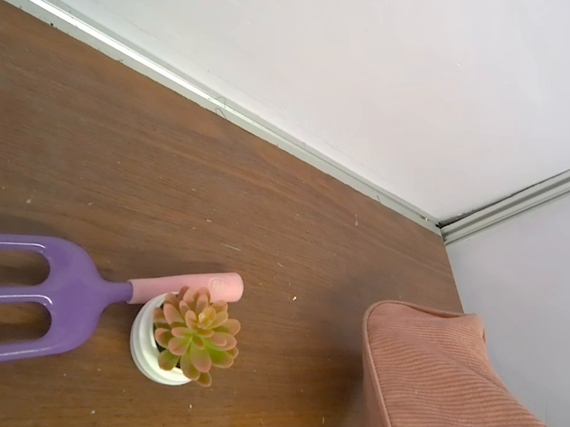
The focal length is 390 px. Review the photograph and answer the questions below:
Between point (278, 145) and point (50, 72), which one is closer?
point (50, 72)

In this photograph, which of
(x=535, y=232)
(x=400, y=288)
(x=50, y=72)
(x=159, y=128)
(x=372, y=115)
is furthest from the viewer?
(x=535, y=232)

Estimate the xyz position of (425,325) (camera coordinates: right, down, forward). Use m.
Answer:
(0.143, 0.107, 0.400)

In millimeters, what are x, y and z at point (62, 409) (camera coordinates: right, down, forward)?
(-142, 117, 257)

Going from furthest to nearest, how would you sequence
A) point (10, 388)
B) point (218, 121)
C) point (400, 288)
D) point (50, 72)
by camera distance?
point (400, 288) > point (218, 121) > point (50, 72) > point (10, 388)

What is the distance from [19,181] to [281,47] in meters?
0.285

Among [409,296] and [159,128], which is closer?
[159,128]

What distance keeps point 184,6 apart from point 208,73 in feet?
0.254

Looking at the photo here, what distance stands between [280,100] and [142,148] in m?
0.192

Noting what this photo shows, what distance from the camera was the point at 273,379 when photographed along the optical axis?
374 mm

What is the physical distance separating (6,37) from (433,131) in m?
0.520

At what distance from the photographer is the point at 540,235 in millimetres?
725

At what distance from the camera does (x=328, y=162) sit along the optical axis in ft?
1.992

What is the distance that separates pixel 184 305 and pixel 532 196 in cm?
70.1

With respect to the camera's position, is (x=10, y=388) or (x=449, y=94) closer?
(x=10, y=388)

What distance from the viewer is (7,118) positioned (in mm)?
321

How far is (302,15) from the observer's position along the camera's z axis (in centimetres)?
40.9

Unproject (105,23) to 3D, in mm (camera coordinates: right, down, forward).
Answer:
(-186, -185, 410)

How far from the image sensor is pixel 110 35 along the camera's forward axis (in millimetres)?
414

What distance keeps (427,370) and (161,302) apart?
240 millimetres

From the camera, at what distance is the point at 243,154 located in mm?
492

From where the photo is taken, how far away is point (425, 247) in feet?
2.377

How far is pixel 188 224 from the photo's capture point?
39.0 centimetres
